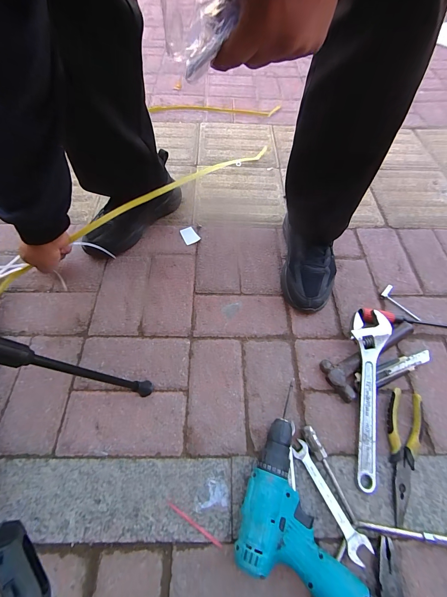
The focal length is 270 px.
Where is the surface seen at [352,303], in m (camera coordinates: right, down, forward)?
(0.273, 0.010, 0.573)

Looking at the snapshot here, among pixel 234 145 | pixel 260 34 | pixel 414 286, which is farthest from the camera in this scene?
pixel 234 145

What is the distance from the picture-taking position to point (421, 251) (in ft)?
2.159

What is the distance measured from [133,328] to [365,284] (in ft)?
1.643

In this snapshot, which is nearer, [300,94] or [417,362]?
[417,362]

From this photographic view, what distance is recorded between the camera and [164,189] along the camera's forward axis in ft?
1.997

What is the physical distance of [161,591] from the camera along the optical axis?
344 millimetres

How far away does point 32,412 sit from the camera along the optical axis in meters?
0.442

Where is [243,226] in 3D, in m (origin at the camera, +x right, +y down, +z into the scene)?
(0.050, -0.182, 0.685)

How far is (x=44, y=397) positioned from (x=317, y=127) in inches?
25.26

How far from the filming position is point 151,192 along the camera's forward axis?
1.957 feet

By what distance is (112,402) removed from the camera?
0.456 metres

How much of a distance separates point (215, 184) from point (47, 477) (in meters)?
0.727

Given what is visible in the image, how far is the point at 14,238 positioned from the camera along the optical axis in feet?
2.105

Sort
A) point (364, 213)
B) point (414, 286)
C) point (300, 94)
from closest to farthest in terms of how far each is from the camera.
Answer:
point (414, 286) < point (364, 213) < point (300, 94)

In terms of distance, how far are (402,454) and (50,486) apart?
526 mm

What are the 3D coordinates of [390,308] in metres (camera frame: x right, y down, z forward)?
(0.350, 0.021, 0.568)

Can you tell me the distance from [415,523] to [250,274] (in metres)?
0.480

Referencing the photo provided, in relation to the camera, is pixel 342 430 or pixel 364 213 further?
pixel 364 213

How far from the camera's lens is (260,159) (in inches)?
32.30

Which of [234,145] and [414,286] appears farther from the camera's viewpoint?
[234,145]

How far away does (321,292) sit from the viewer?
53.7 cm

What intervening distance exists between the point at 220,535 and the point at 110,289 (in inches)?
18.07
